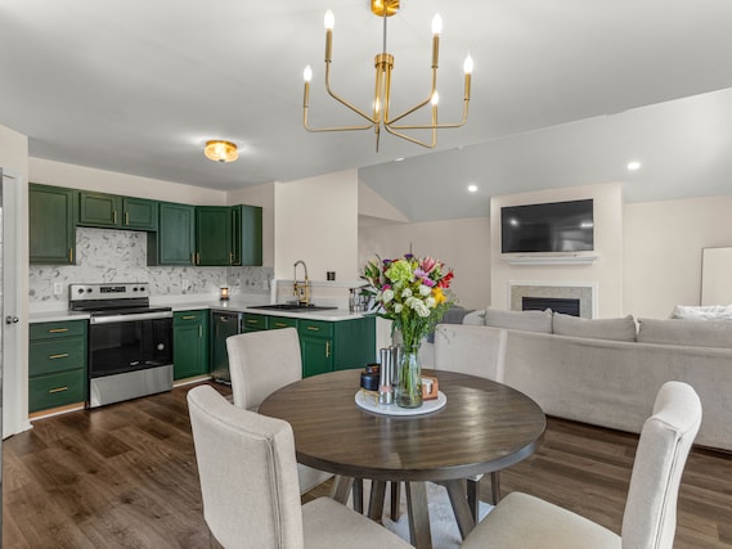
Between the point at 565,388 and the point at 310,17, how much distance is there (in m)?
3.09

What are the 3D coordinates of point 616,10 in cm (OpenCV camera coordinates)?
(106, -111, 172)

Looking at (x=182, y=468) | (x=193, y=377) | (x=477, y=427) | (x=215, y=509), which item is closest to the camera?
(x=215, y=509)

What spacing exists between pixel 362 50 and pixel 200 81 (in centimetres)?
101

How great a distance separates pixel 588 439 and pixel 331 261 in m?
3.64

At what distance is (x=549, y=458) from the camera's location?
105 inches

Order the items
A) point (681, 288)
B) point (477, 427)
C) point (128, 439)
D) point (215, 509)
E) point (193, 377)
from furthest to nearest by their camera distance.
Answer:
point (681, 288) > point (193, 377) > point (128, 439) > point (477, 427) > point (215, 509)

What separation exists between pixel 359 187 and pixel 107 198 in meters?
4.56

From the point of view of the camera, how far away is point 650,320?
3079 mm

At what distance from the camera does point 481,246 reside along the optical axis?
806 centimetres

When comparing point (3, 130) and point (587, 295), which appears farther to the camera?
point (587, 295)

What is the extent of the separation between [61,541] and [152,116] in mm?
2557

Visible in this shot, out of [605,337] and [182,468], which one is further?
[605,337]

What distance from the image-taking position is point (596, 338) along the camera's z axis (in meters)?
3.19

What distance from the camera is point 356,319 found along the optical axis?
3892 mm

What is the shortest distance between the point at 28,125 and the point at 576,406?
4.67m

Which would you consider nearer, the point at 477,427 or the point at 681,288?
the point at 477,427

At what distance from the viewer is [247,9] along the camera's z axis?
1.74m

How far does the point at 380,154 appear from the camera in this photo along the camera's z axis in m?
3.95

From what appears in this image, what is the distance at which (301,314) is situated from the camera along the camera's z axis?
155 inches

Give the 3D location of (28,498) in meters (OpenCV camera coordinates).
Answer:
(-1.84, 1.22, 2.30)

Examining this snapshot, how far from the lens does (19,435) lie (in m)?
3.22

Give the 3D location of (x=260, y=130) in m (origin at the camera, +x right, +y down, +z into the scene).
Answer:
(-0.82, -1.13, 3.26)
